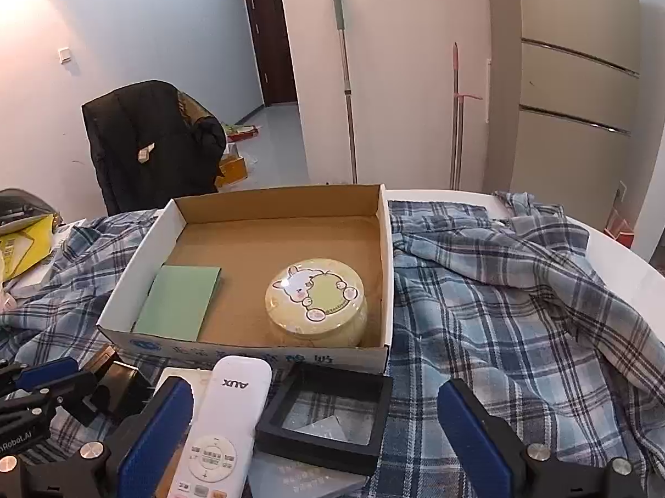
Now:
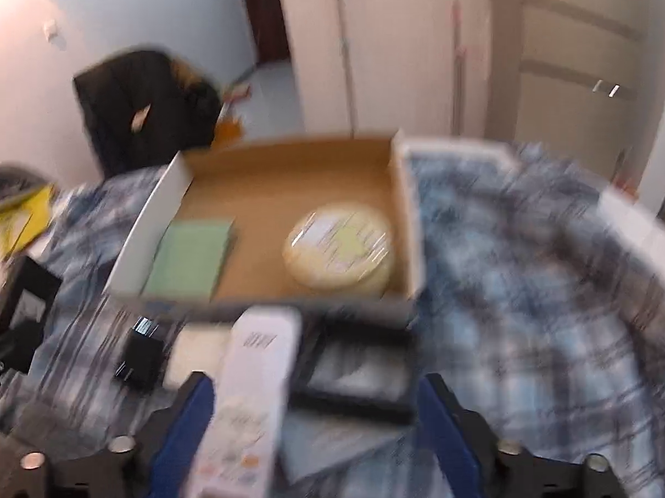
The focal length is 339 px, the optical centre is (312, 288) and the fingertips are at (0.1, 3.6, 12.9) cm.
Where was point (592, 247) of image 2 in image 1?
[576, 291]
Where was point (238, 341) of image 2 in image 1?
[217, 382]
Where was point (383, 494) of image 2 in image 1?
out of view
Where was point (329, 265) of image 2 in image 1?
[308, 312]
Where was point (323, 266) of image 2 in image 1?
[302, 314]
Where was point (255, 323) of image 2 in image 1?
[234, 365]
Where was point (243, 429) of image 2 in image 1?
[213, 466]
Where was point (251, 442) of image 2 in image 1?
[221, 478]
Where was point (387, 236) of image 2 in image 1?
[365, 286]
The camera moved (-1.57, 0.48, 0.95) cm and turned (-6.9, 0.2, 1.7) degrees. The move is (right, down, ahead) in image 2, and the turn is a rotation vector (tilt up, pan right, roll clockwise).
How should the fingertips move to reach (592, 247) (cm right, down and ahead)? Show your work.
In image 1: (576, 291)
Lens distortion: too large to triangulate
Depth ≈ 20.1 cm
Right of the camera ≈ 22.6 cm
Down from the camera ≈ -3.3 cm
Offset = (right, down, depth) − fingertips = (22.6, -3.3, 20.1) − (0.1, 3.6, 12.9) = (22.5, -6.9, 7.2) cm
Between the fingers? no
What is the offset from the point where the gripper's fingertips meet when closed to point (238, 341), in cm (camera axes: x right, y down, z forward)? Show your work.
In image 1: (217, 382)
Lens distortion: too large to triangulate
Depth ≈ 19.7 cm
Right of the camera ≈ -4.4 cm
Down from the camera ≈ 3.2 cm
Offset = (right, down, depth) − fingertips = (-4.4, 3.2, 19.7) − (0.1, 3.6, 12.9) = (-4.5, -0.4, 6.8) cm
Between the fingers? no
